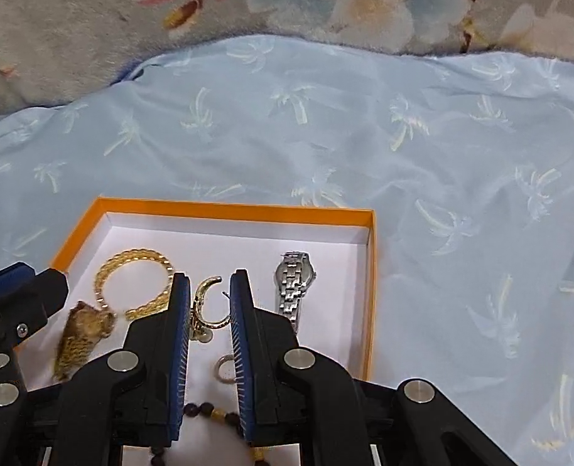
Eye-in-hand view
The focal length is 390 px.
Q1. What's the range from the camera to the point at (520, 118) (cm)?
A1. 29.0

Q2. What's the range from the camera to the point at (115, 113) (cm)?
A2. 37.0

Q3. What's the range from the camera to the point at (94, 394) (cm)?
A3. 6.4

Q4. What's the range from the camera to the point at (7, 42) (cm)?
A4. 33.8

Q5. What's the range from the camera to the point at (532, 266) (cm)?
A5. 22.8

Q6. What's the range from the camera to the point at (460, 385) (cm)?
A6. 19.1

